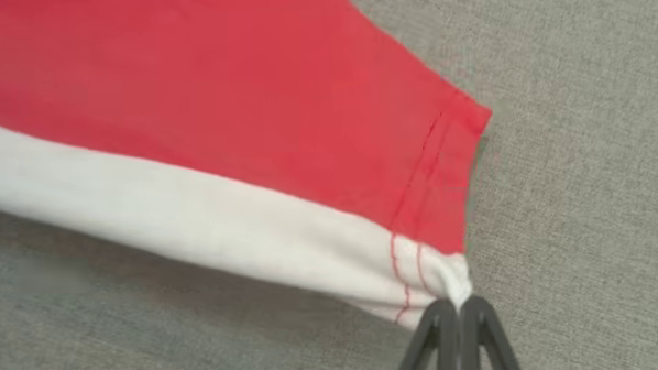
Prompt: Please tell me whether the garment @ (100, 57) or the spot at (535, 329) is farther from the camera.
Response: the garment @ (100, 57)

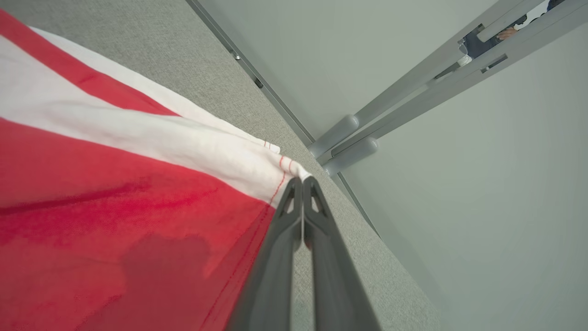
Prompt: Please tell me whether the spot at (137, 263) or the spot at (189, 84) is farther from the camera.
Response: the spot at (189, 84)

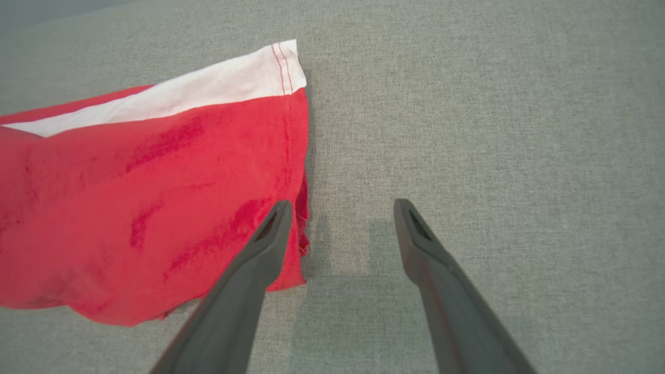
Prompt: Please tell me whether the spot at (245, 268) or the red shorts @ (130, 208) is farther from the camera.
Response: the red shorts @ (130, 208)

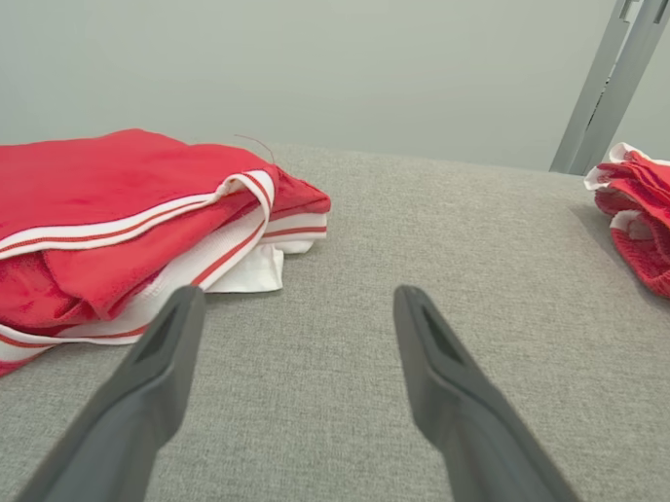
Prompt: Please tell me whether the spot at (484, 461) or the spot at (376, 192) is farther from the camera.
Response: the spot at (376, 192)

